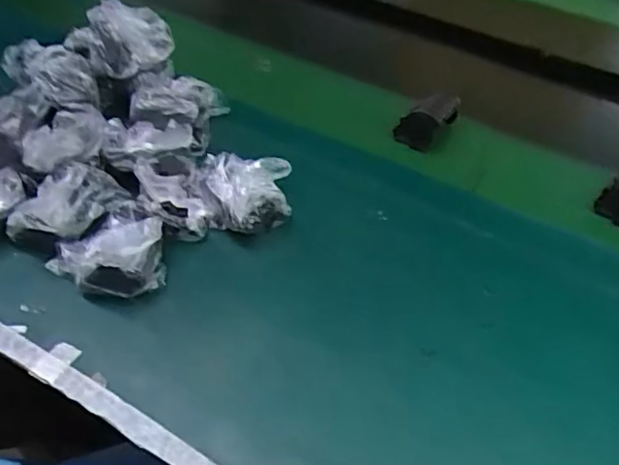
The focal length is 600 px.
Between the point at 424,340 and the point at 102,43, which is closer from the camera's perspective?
the point at 424,340

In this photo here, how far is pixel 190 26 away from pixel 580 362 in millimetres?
673

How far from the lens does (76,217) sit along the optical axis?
19.95 inches

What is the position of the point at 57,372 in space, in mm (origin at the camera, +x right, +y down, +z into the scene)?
(-185, 102, 440)

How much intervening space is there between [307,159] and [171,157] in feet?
0.447

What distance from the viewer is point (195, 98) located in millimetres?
620

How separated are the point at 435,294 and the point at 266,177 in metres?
0.182

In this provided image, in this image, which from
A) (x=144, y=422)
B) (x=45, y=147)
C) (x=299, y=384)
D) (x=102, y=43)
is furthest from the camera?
(x=102, y=43)

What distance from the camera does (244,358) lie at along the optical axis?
0.478 m

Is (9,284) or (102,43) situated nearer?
(9,284)

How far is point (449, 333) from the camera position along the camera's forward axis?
49.0 cm

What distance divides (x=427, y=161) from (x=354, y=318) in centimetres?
22.8

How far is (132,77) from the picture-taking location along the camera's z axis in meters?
0.622

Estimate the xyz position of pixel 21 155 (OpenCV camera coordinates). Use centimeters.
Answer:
(-26.0, -6.9, 54.3)

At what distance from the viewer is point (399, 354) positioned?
1.600ft

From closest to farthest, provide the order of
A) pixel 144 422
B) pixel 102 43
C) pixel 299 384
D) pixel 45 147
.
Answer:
pixel 144 422 → pixel 299 384 → pixel 45 147 → pixel 102 43

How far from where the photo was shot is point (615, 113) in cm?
79.0

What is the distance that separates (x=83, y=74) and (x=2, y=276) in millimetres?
207

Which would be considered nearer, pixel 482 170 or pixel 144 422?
pixel 144 422

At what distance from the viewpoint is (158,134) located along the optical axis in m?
0.586

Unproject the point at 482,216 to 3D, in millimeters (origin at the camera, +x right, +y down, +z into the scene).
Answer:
(160, -15, 557)

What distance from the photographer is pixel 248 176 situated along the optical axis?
1.782 feet

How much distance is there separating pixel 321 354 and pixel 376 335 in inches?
1.90
